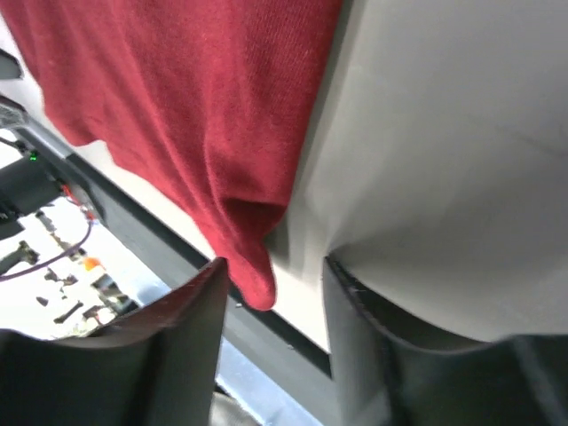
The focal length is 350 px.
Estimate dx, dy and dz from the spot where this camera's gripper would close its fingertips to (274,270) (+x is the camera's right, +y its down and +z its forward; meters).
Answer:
(-0.001, 0.010, 0.047)

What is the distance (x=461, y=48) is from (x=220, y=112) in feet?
0.230

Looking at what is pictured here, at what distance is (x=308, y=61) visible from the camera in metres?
0.085

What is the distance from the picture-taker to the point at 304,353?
9.88 inches

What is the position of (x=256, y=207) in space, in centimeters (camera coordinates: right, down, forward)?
(-1.1, -0.3, 13.8)

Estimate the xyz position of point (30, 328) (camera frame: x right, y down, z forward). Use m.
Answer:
(-1.813, 0.807, 2.458)

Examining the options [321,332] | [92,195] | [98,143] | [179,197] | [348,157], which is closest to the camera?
[348,157]

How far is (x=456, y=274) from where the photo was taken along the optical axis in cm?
10.5

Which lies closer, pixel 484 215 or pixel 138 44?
pixel 484 215

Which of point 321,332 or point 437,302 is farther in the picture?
point 321,332

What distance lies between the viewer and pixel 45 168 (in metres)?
0.415

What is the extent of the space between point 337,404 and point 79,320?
9.610 feet

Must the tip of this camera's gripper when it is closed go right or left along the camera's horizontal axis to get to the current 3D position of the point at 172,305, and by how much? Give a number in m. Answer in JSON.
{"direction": "left", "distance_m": 0.025}

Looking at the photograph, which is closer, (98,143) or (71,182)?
(98,143)

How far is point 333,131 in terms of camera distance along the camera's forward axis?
10.2cm

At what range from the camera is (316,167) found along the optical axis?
0.117m

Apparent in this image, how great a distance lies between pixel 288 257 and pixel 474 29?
0.420 ft

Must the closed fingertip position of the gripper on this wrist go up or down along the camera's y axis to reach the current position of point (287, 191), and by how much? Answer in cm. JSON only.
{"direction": "up", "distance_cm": 2.9}

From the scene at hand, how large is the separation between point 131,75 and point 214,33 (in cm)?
6.8

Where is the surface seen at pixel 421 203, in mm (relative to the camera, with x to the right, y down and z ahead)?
(38, -3, 97)

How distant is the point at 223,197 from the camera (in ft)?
0.432

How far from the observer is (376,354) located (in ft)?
0.227

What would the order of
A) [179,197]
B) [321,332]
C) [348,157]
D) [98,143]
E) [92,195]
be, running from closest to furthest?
[348,157], [179,197], [321,332], [98,143], [92,195]

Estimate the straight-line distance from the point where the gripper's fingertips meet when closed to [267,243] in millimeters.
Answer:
33

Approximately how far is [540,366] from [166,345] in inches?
2.31

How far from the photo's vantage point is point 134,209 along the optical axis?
0.331 metres

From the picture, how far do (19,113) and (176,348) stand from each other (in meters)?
0.203
